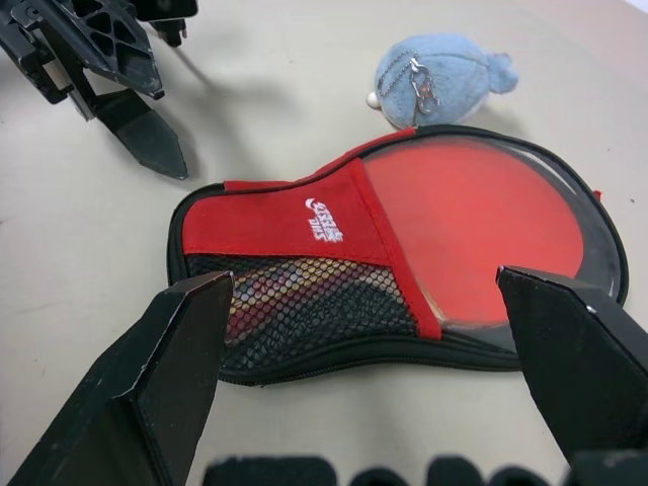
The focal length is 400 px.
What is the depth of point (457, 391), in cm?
19.3
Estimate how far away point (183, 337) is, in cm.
7.1
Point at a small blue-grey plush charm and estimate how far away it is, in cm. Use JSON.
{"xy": [435, 78], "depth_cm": 24.8}
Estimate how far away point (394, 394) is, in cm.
19.0
